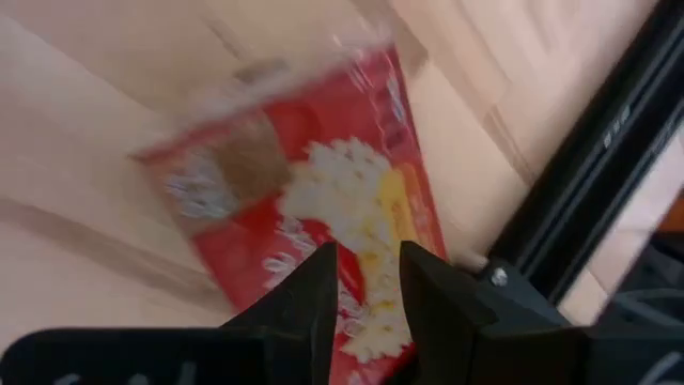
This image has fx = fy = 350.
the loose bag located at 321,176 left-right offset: left by 1.7 cm
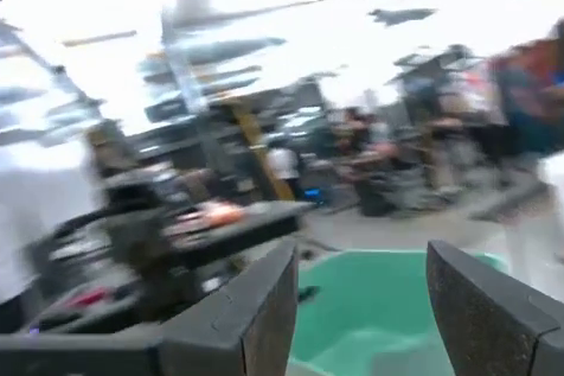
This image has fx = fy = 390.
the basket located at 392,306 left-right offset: right by 7.3 cm
